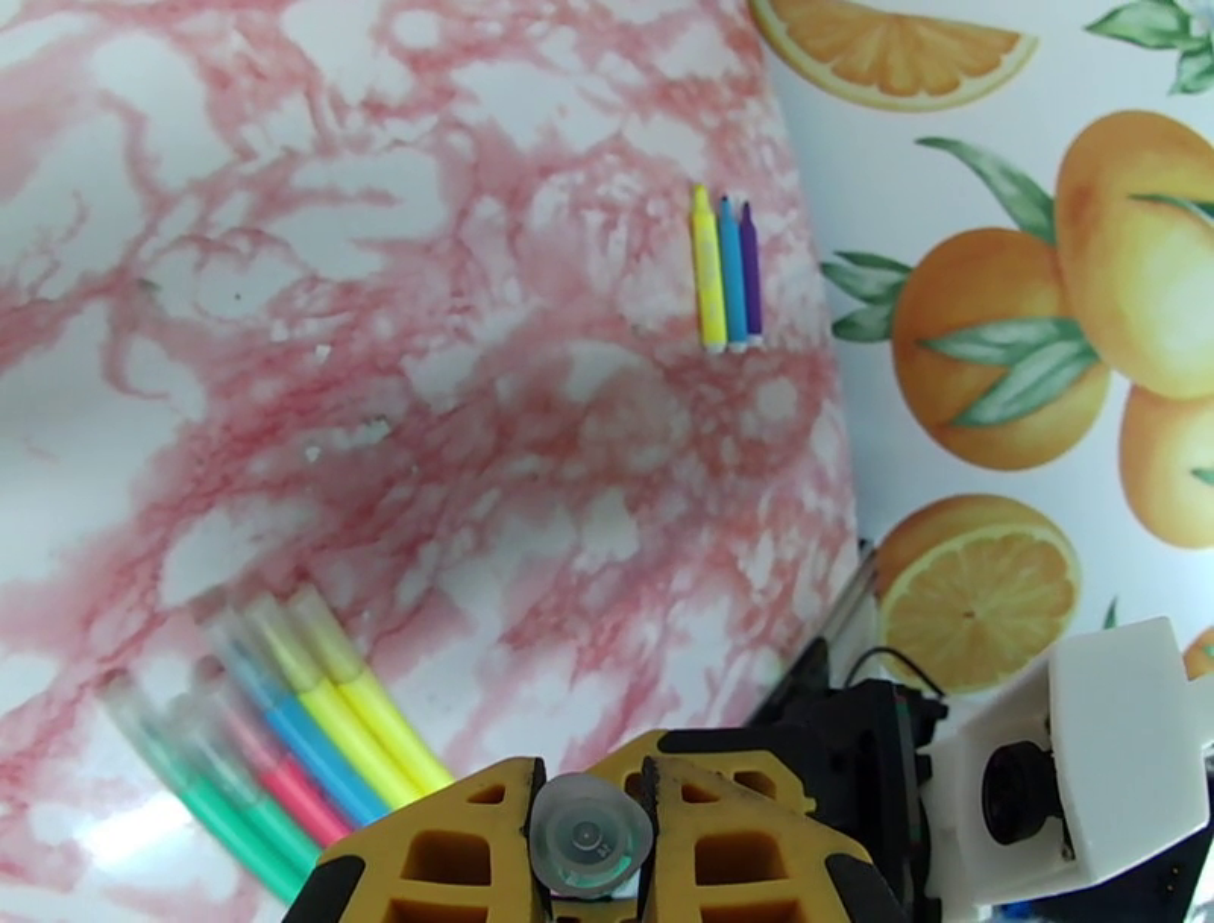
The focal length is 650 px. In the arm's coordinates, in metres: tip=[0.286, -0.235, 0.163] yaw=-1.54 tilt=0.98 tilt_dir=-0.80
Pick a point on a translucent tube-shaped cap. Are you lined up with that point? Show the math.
Translucent tube-shaped cap: at (317, 623)
Going straight down, the gripper lands at: (266, 646)
Offset right in the picture ≈ 0.020 m
Offset up in the picture ≈ 0.008 m
Picture right, in the arm's axes = (cos(yaw), sin(yaw)) = (cos(-1.54), sin(-1.54)) = (0.031, -1.000)
Picture up, in the arm's axes = (-sin(yaw), cos(yaw)) = (1.000, 0.031)
Move = offset right × picture right + offset up × picture up = 0.020 × (0.031, -1.000) + 0.008 × (1.000, 0.031) = (0.009, -0.020) m
Goal = tip + move = (0.286, -0.235) + (0.009, -0.020) = (0.295, -0.255) m
Distance to move = √(0.009² + (-0.020)²) = 0.022 m
Lined up (within 0.02 m)? 0.022 ≥ 0.02, so no
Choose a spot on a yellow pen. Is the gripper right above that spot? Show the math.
Yellow pen: at (710, 290)
Going straight down, the gripper lands at: (266, 646)
Offset right in the picture ≈ 0.278 m
Offset up in the picture ≈ 0.205 m
Picture right, in the arm's axes = (cos(yaw), sin(yaw)) = (cos(-1.54), sin(-1.54)) = (0.031, -1.000)
Picture up, in the arm's axes = (-sin(yaw), cos(yaw)) = (1.000, 0.031)
Move = offset right × picture right + offset up × picture up = 0.278 × (0.031, -1.000) + 0.205 × (1.000, 0.031) = (0.214, -0.272) m
Goal = tip + move = (0.286, -0.235) + (0.214, -0.272) = (0.500, -0.507) m
Distance to move = √(0.214² + (-0.272)²) = 0.346 m
Lined up (within 0.02 m)? 0.346 ≥ 0.02, so no
